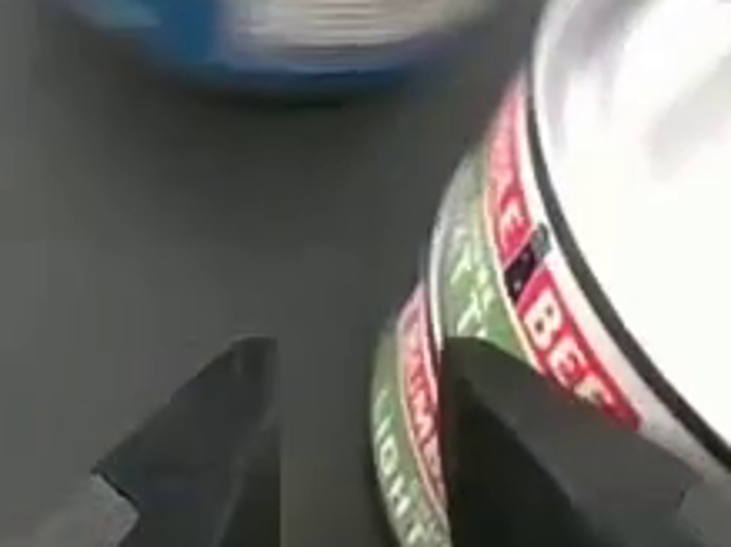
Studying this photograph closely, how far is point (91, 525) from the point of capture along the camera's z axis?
0.221ft

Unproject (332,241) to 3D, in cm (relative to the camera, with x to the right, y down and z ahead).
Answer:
(-0.5, -0.5, 16.5)

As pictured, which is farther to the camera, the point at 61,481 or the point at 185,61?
the point at 185,61

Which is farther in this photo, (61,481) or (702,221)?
(61,481)

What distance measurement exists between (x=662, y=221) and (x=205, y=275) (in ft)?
0.242

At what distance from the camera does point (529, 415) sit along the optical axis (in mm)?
88

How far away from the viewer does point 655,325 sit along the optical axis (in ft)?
0.311

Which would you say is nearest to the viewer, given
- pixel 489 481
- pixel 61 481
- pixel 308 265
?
pixel 489 481

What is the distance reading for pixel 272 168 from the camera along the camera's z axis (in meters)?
0.170

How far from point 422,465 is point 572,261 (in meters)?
0.040

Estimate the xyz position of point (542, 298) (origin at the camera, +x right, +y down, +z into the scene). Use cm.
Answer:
(1.6, 0.2, 10.2)

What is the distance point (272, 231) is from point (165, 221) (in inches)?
0.64

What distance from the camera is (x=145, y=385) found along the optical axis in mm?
144

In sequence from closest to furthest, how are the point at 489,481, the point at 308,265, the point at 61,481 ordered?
1. the point at 489,481
2. the point at 61,481
3. the point at 308,265

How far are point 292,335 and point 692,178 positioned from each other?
6.6 cm

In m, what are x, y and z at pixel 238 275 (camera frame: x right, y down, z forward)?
(-0.019, 0.000, 0.157)

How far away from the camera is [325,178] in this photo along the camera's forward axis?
6.73 inches

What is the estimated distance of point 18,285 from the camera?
146 mm

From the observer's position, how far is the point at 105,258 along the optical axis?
0.501ft

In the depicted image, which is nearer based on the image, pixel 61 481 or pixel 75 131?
pixel 61 481

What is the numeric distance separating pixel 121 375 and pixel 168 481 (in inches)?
2.86

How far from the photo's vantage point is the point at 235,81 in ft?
0.548
